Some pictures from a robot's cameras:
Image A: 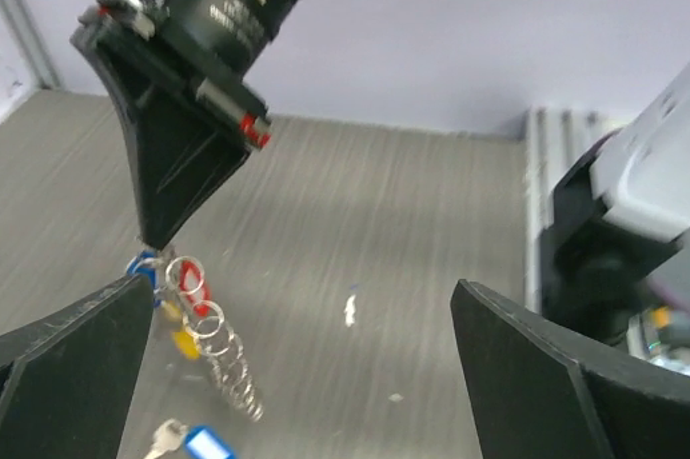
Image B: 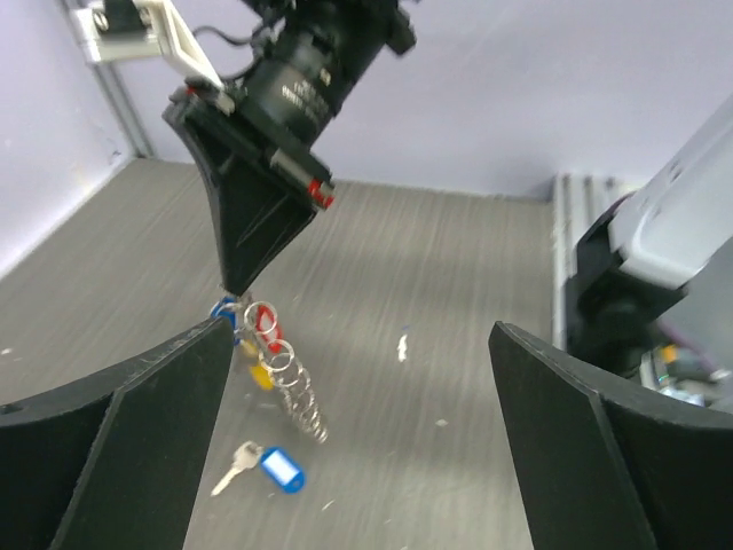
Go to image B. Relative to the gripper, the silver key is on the left.
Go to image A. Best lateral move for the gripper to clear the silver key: right.
